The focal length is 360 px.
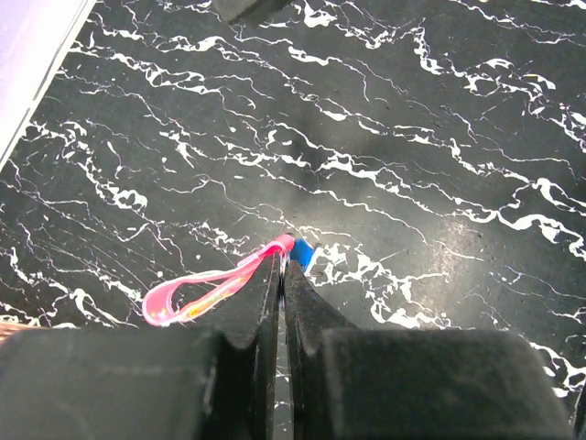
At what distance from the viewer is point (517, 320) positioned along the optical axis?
36.4cm

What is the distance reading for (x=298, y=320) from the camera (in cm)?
8.5

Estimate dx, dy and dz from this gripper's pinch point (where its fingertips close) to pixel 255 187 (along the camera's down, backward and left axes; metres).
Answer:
(-0.059, -0.266, 0.033)

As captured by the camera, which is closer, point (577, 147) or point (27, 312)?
point (577, 147)

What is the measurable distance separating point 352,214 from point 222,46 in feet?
0.875

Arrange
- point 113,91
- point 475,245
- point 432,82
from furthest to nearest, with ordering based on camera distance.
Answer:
point 113,91 → point 432,82 → point 475,245

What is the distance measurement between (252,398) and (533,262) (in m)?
0.412

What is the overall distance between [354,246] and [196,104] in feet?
0.837

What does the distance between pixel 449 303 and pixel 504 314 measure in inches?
2.19

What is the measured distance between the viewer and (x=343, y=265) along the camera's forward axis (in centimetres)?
39.1

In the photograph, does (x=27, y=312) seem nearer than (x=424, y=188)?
No

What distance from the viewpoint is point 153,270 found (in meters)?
0.412

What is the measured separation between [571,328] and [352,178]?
0.269 meters

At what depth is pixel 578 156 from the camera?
15.07 inches

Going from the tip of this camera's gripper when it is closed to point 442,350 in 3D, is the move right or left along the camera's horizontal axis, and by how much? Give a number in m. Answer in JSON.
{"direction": "right", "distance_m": 0.016}

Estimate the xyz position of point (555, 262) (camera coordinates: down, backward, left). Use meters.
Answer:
(0.042, -0.369, -0.280)

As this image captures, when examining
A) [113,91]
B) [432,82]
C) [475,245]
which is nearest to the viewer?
[475,245]

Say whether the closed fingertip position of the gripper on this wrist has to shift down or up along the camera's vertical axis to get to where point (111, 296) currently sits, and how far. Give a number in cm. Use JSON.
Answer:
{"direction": "down", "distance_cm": 6.7}

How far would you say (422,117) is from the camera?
407 mm

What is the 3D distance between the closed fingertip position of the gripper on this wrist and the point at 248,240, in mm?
260

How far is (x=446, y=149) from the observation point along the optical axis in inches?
15.70

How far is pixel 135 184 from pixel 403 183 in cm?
31.4

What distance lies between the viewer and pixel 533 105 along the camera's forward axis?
0.396 metres

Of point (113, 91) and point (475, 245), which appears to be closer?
point (475, 245)

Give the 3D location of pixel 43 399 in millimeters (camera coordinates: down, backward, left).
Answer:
(15, -30, 21)

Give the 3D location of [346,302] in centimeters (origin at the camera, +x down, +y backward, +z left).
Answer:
(8.6, -38.5, -6.4)

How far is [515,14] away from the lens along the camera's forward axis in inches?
16.32
